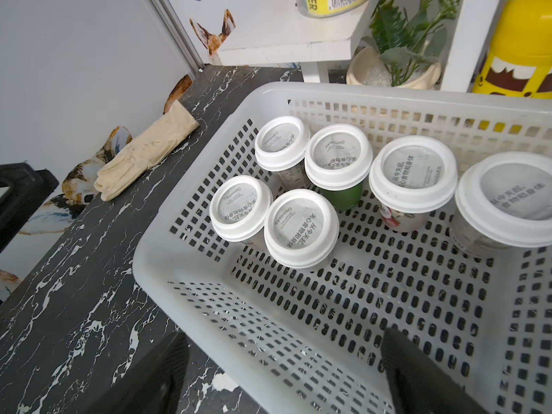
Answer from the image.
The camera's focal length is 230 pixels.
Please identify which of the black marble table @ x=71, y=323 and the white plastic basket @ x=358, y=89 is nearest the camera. the white plastic basket
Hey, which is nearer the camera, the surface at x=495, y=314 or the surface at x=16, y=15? the surface at x=495, y=314
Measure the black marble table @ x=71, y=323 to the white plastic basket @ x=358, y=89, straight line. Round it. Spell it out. twenty inches
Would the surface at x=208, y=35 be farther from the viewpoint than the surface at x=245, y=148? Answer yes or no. yes
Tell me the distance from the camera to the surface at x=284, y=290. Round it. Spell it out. eleven inches
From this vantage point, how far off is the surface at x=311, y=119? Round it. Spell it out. twelve inches
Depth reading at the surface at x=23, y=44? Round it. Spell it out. seventeen inches
